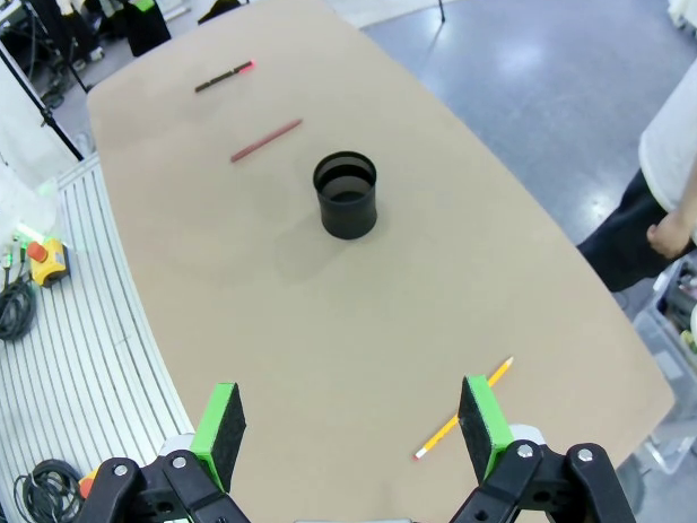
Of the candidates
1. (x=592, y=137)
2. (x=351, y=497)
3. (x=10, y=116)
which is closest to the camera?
(x=351, y=497)

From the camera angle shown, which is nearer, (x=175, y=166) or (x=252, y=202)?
(x=252, y=202)

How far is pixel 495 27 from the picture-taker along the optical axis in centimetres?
221.0

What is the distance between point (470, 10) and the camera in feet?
7.516

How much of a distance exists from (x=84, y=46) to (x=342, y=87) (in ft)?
8.932

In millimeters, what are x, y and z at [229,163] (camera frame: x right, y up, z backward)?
(-200, 167, -664)

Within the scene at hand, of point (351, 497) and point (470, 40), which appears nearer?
point (351, 497)

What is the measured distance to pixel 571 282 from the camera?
538mm

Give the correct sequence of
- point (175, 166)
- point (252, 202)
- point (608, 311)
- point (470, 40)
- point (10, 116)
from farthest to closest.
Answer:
point (470, 40) > point (10, 116) > point (175, 166) > point (252, 202) > point (608, 311)

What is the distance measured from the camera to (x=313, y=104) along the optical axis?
0.705 metres

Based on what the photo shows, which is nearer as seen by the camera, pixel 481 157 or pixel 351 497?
pixel 351 497

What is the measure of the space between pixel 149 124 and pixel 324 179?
434mm

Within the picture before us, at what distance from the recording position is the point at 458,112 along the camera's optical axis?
1.906m

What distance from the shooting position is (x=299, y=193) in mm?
628

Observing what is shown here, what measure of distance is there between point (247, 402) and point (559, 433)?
413 mm

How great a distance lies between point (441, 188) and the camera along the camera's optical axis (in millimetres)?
615

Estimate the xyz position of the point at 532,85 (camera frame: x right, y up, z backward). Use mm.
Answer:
(1018, 981, -1974)

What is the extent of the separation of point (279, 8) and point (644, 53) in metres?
2.781

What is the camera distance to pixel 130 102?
2.500 feet

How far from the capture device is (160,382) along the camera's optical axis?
654 mm

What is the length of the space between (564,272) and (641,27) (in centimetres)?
326.8

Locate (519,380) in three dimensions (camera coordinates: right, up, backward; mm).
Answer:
(224, -154, -491)

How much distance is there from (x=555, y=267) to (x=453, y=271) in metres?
0.157
